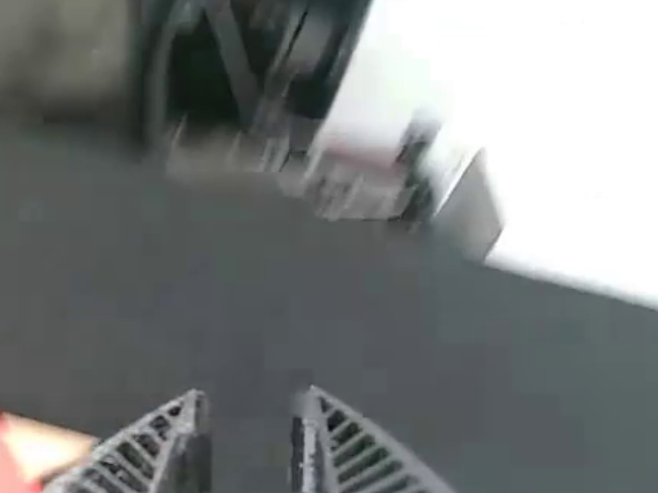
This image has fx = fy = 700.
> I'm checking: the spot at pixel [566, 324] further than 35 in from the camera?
No.
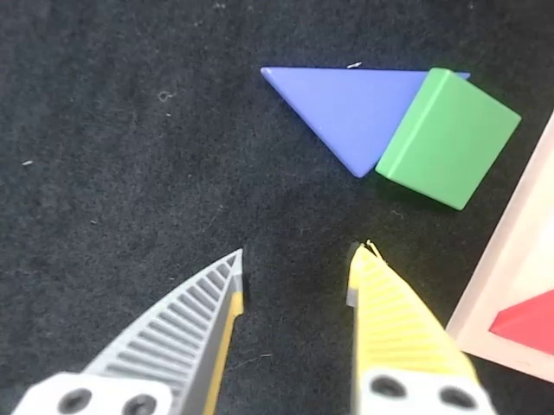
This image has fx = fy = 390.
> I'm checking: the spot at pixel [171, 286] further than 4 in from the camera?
Yes.
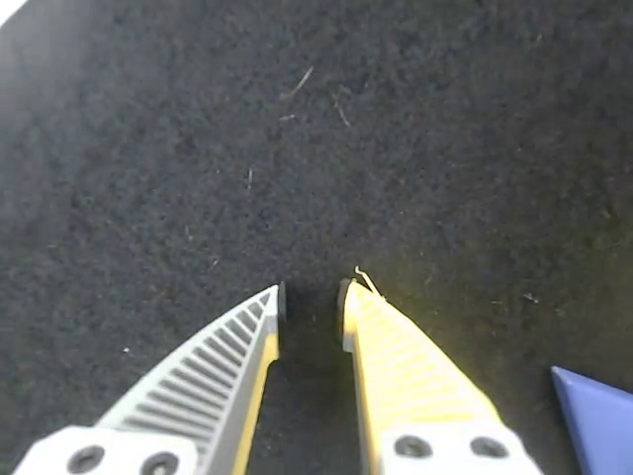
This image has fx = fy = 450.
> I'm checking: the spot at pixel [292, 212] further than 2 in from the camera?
Yes.
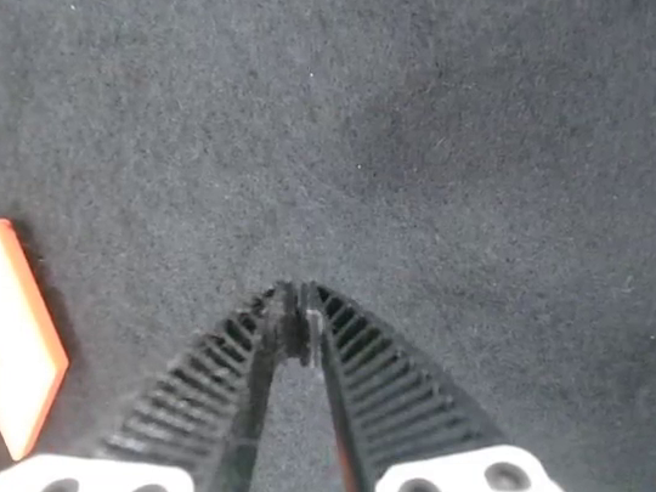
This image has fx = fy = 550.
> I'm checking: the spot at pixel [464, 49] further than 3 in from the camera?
Yes.
